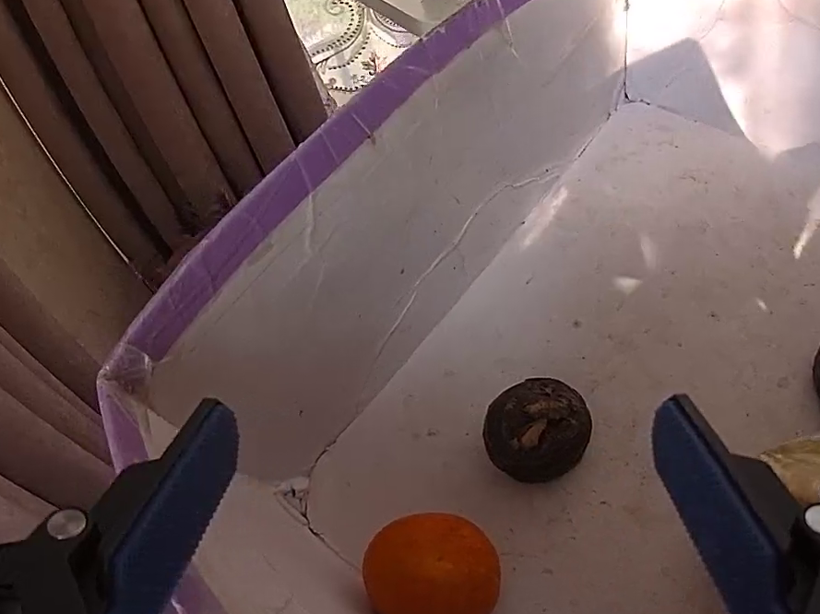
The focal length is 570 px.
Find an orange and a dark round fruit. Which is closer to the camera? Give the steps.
Orange: at (431, 568), depth ≈ 15.7 cm
Dark round fruit: at (539, 422), depth ≈ 19.4 cm
Comparison: 15.7 < 19.4
Closer: orange
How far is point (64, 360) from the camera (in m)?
0.380
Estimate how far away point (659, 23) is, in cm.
27.9
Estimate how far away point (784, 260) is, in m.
0.241
